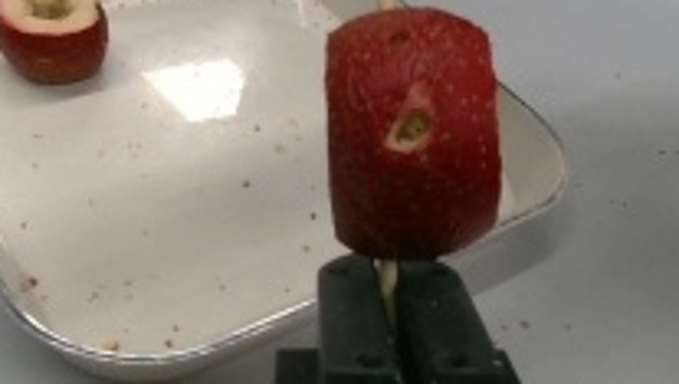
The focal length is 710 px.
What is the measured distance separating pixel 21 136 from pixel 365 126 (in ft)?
0.415

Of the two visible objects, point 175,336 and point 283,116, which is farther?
point 283,116

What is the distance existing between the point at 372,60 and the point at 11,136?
127 millimetres

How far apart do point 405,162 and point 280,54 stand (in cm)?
15.5

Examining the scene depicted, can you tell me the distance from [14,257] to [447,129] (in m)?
0.109

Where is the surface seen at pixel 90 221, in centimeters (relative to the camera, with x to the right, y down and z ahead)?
(-5.8, 0.7, 16.5)

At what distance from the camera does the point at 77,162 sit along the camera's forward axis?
0.178 m

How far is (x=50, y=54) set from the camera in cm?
18.6

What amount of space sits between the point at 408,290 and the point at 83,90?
13.9 centimetres

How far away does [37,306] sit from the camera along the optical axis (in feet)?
0.475

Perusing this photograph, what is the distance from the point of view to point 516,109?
0.213 m

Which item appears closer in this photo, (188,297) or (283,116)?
(188,297)

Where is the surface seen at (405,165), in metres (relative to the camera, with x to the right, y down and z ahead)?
(0.008, -0.003, 0.086)

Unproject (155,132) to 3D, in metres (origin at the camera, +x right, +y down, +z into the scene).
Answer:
(-0.049, -0.016, 0.192)

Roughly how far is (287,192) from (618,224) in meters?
0.100

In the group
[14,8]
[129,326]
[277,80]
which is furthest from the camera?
[277,80]

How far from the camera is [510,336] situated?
0.561ft

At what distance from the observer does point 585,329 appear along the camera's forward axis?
0.586 ft

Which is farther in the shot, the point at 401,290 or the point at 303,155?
the point at 303,155

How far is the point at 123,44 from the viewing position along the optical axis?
0.218 metres

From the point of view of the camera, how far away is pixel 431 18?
90 mm

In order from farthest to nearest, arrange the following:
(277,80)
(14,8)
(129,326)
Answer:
(277,80) > (14,8) > (129,326)

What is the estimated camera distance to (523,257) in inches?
7.61
